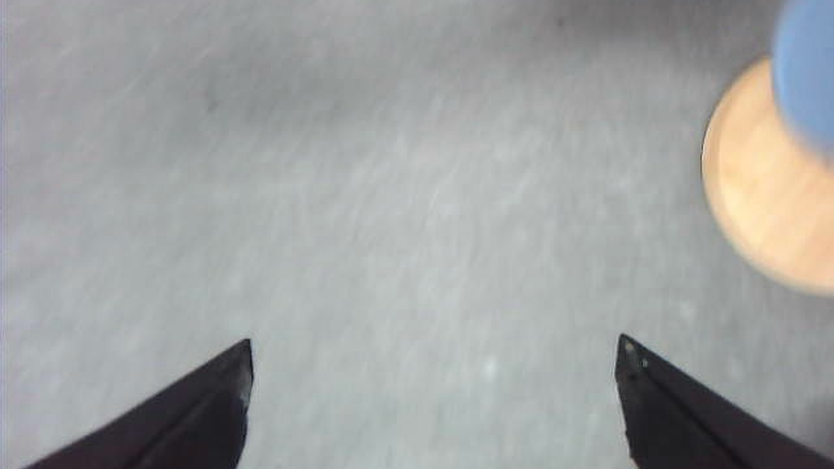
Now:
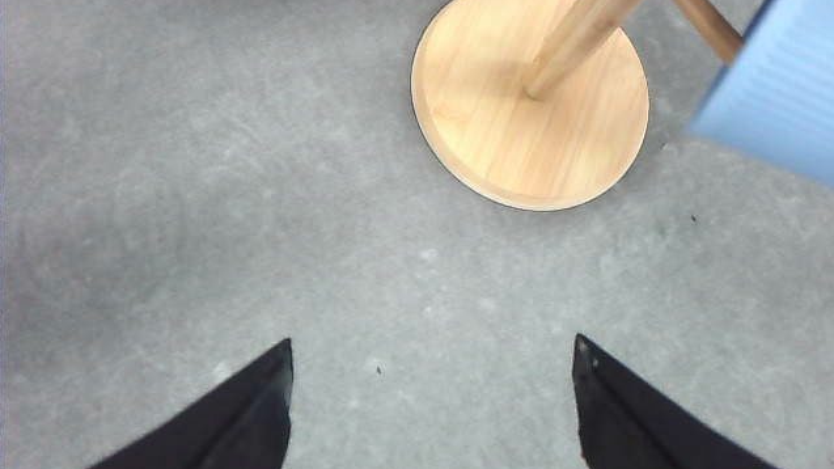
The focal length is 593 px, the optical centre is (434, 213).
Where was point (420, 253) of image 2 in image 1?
[679, 308]
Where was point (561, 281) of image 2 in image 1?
[814, 363]
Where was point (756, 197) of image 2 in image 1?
out of view
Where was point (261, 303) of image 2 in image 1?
[531, 322]
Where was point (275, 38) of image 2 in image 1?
[581, 81]
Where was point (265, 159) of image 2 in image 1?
[553, 196]
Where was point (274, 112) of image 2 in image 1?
[568, 153]
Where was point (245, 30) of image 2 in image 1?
[555, 71]
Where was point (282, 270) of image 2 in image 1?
[552, 298]
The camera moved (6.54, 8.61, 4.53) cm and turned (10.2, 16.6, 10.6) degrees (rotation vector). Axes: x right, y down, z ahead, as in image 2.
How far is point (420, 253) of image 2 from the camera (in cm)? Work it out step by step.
In image 1: (679, 308)
Lens distortion: small
Corrected for the turn = (679, 308) rotated by (-10.2, -16.6, -10.6) degrees = (523, 379)
Disparity in y = 379 - 253 = 126 px
Pixels from centre = 379 - 213 = 166 px
Depth = (focal length * move down - pixels from centre * move ahead) / disparity = (593 * 8.61 - 166 * 4.53) / 126 = (5105.73 - 751.98) / 126 = 4353.75 / 126 = 34.6 cm
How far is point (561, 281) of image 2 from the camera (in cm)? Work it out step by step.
In image 1: (814, 363)
Lens distortion: small
Corrected for the turn = (814, 363) rotated by (-10.2, -16.6, -10.6) degrees = (644, 400)
Disparity in y = 400 - 281 = 119 px
Pixels from centre = 400 - 213 = 187 px
Depth = (focal length * move down - pixels from centre * move ahead) / disparity = (593 * 8.61 - 187 * 4.53) / 119 = (5105.73 - 847.11) / 119 = 4258.62 / 119 = 35.8 cm
